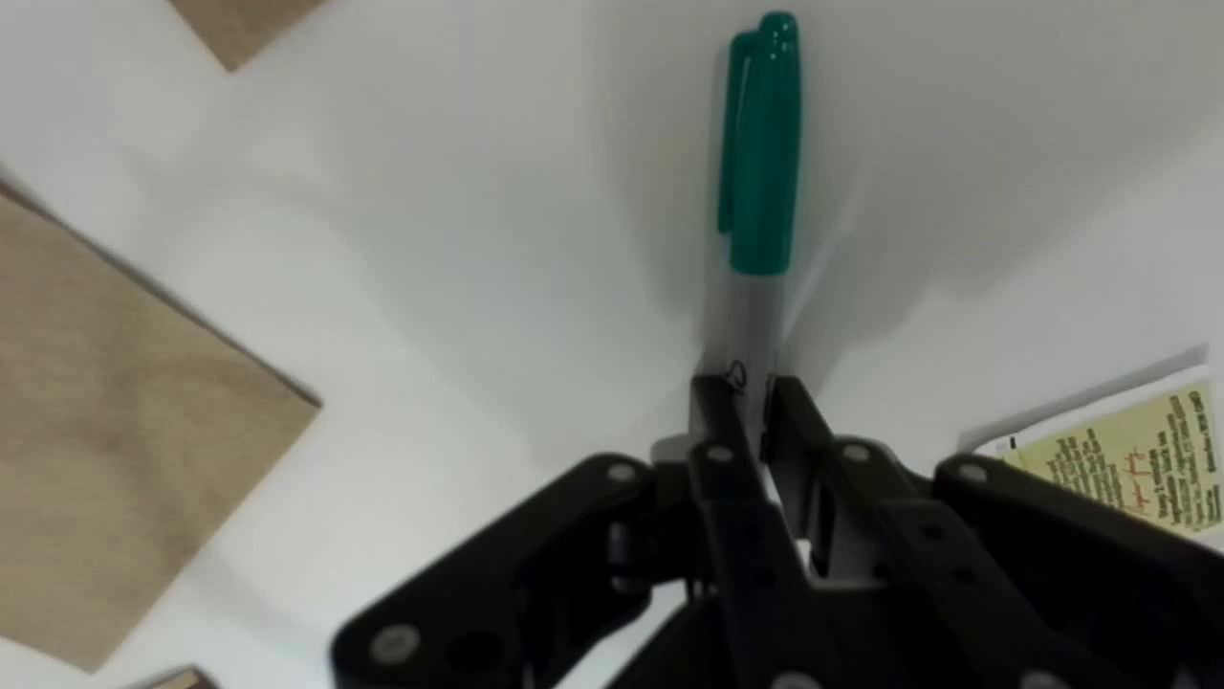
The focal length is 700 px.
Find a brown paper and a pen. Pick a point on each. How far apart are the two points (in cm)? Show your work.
Brown paper: pixel (150, 422), depth ≈ 15.6 cm
Pen: pixel (758, 170), depth ≈ 13.9 cm
Gap across the image ≈ 14.1 cm
Depth gap = 15.6 - 13.9 = 1.7 cm
Total distance = √(gap across the image² + depth gap²) = √(14.1² + 1.7²) = 14.2 cm
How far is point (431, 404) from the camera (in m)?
0.162
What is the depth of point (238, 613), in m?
0.179
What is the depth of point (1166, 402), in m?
0.174
